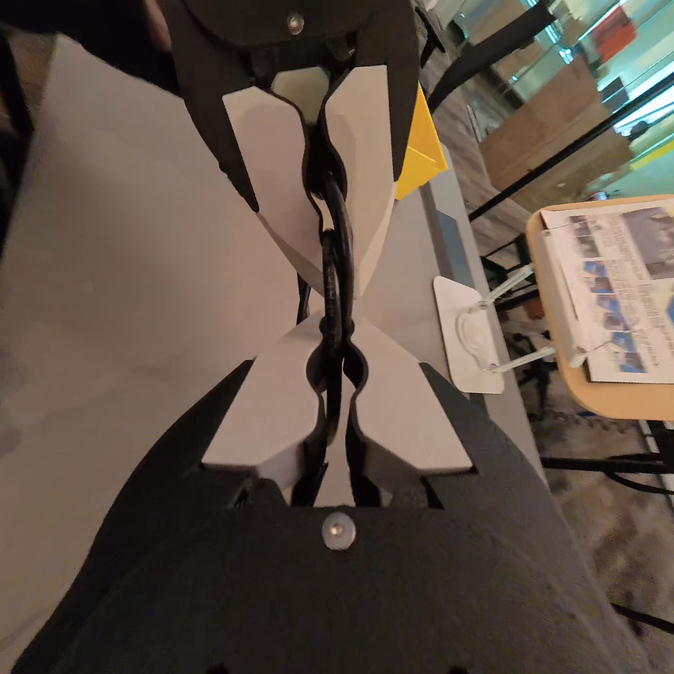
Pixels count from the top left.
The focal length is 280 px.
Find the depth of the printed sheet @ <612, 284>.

About 39.3 cm from the camera.

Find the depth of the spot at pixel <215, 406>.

About 7.8 cm from the camera.

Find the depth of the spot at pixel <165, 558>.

About 4.6 cm from the camera.

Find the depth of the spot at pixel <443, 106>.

About 298.8 cm from the camera.

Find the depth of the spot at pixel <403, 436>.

About 7.1 cm from the camera.

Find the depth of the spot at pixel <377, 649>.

About 3.8 cm from the camera.

